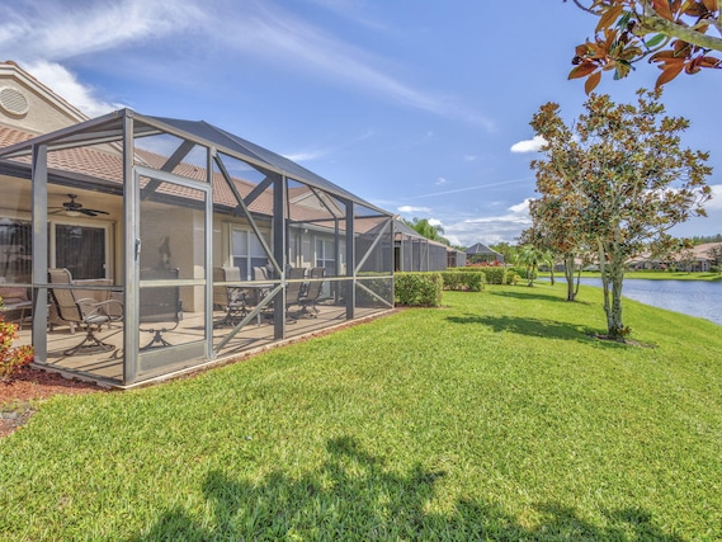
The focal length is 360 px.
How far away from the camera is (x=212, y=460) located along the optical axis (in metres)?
2.72

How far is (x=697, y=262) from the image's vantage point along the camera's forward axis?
899 centimetres

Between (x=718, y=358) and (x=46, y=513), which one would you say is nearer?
(x=46, y=513)

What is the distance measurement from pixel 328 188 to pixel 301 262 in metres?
4.20

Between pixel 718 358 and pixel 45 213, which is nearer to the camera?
pixel 45 213

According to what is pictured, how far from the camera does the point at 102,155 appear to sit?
7030mm

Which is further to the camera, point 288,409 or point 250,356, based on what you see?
point 250,356

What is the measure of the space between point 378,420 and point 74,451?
2.51 metres

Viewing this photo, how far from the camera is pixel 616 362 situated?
21.0 feet

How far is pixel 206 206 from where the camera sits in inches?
195

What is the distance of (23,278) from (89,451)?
19.3 ft

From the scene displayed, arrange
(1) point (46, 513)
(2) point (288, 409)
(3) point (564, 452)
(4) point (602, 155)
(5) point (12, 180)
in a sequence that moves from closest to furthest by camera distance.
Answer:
(1) point (46, 513)
(3) point (564, 452)
(2) point (288, 409)
(5) point (12, 180)
(4) point (602, 155)

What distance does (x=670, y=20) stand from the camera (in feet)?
4.00

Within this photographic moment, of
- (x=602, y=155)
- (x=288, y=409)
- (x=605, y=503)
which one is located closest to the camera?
(x=605, y=503)

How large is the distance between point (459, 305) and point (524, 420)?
927 cm

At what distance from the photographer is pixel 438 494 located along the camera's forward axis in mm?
2453

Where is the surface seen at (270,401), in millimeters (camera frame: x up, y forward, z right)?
(-1405, 3872, -976)

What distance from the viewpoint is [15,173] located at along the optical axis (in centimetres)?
608

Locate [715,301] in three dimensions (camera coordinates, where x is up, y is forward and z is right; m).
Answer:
(-1.96, 24.13, 22.63)

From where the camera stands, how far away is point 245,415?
11.5 ft

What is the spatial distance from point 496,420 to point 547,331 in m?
6.00

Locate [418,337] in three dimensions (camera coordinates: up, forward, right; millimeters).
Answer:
(-1320, 7302, 1122)

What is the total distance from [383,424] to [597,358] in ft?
16.4
